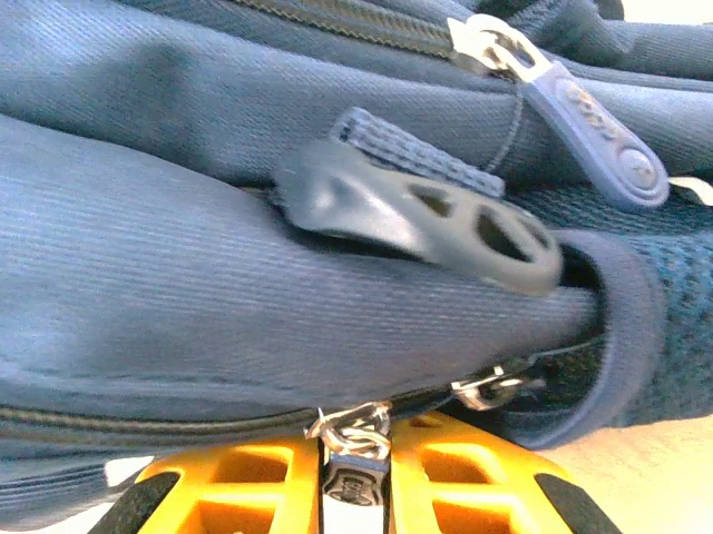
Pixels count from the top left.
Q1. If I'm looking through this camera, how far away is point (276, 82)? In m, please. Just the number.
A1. 0.068

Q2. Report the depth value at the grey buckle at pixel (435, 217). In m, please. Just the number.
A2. 0.060

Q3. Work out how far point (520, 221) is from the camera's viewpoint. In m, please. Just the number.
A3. 0.064

